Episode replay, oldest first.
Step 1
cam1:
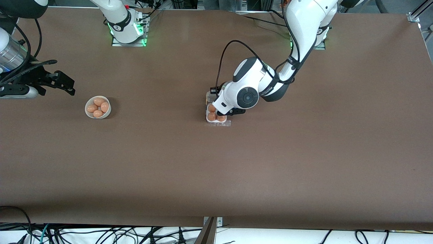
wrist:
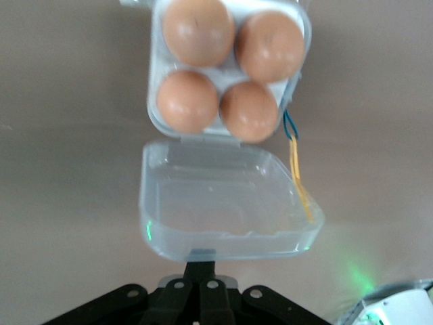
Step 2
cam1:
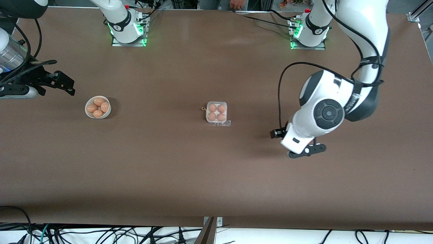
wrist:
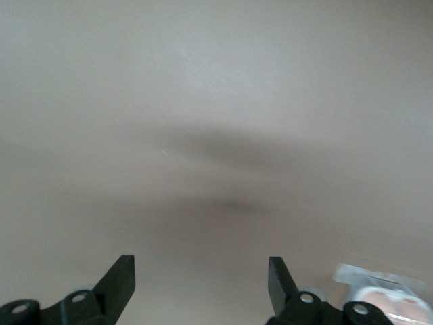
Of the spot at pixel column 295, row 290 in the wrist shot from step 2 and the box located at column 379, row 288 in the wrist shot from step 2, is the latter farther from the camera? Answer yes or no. yes
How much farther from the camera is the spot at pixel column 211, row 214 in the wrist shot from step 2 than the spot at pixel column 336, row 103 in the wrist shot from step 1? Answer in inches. 5.1 inches
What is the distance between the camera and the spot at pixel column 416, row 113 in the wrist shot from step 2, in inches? approximately 13.2 inches
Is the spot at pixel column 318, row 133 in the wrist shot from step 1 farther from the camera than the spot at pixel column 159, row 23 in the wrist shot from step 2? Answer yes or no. no
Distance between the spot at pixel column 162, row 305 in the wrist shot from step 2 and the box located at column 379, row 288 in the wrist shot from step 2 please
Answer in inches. approximately 12.8 inches
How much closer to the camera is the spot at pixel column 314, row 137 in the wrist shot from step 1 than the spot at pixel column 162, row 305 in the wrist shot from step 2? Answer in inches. 5.8 inches
